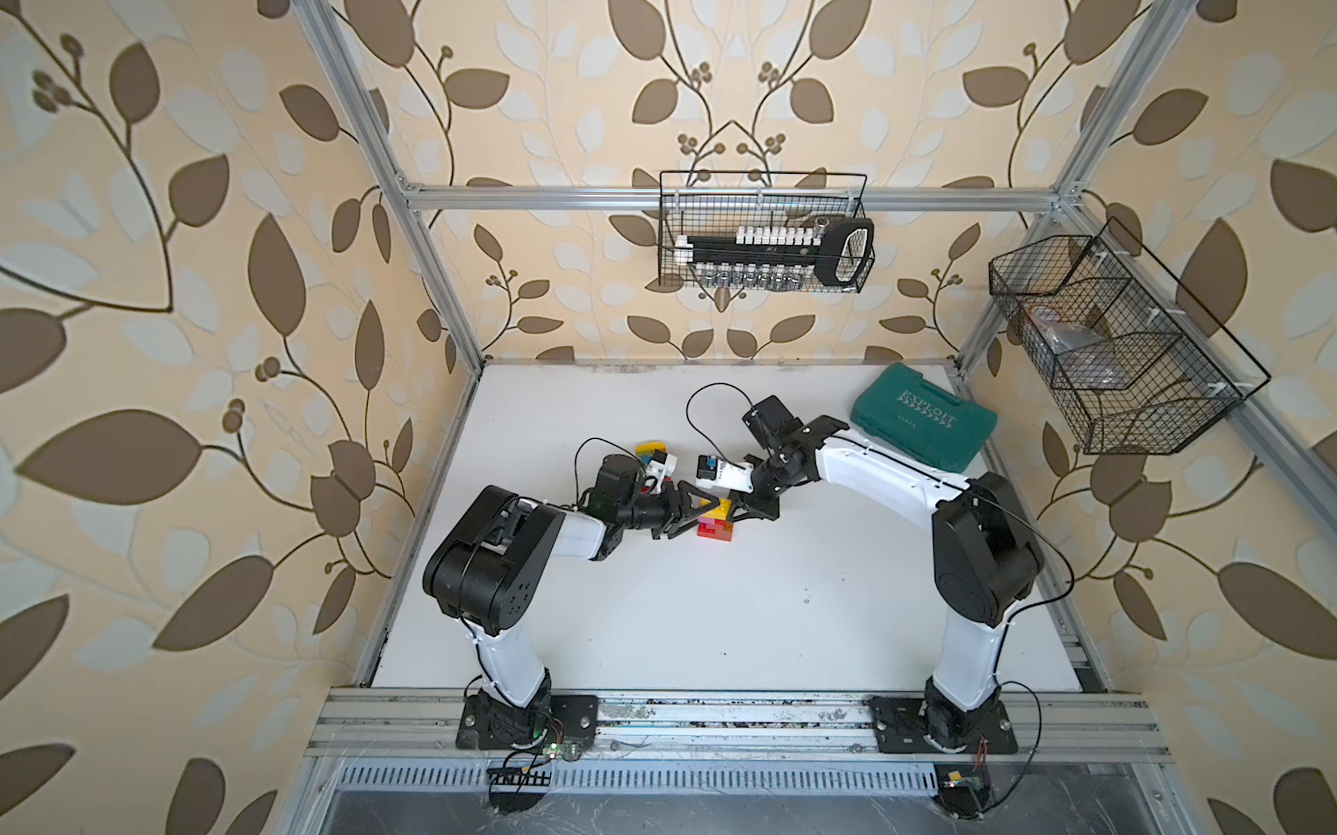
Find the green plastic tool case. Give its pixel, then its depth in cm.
(898, 407), 108.4 cm
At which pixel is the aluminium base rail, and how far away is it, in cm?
(368, 742), 74.1 cm
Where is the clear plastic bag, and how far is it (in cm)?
(1058, 335), 73.9 cm
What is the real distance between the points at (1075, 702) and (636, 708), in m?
0.67
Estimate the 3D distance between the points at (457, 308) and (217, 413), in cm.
58.6
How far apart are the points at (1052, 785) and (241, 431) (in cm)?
116.4
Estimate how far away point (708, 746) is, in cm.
74.8
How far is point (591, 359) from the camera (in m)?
1.25
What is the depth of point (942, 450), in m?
1.03
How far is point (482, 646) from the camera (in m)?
0.55
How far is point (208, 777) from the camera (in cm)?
61.0
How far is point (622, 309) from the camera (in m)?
1.14
